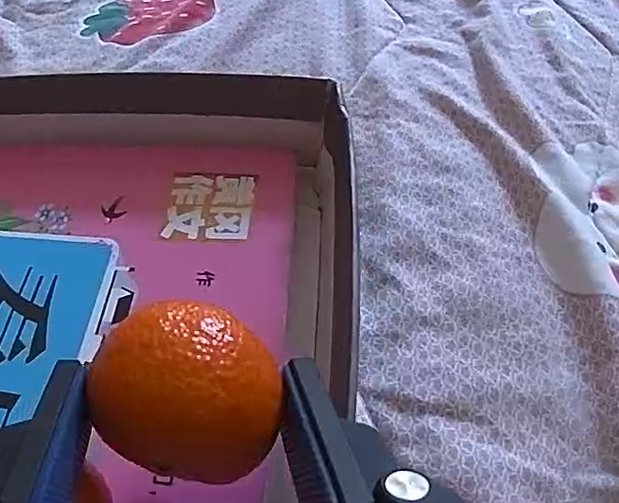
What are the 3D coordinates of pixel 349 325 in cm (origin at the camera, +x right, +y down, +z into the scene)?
(1.0, 1.8, 13.7)

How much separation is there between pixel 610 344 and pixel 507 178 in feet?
0.261

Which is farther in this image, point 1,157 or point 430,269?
point 1,157

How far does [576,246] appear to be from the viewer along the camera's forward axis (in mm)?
184

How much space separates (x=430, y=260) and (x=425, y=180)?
38mm

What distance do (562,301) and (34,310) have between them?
0.170m

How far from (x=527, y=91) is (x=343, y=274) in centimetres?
15.3

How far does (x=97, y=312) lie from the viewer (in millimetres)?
168

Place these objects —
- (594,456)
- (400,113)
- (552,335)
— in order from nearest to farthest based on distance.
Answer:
(594,456)
(552,335)
(400,113)

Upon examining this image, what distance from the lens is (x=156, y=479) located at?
136 millimetres

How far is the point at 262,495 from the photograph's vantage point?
0.441 ft

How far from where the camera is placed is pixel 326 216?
0.183 meters

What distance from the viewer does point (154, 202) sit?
7.78 inches

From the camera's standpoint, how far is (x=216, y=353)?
0.345 feet

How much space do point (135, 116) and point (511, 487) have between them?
0.182m

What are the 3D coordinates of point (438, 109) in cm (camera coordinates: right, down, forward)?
(5.7, -6.0, 24.1)

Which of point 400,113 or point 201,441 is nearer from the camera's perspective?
point 201,441

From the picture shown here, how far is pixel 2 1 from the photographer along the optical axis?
29.7 centimetres

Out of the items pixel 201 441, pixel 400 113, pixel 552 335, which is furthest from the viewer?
pixel 400 113

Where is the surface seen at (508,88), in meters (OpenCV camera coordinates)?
(0.092, -0.071, 0.243)

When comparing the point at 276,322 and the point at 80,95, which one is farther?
the point at 80,95

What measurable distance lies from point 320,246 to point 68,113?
116mm

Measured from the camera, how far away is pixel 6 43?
271mm
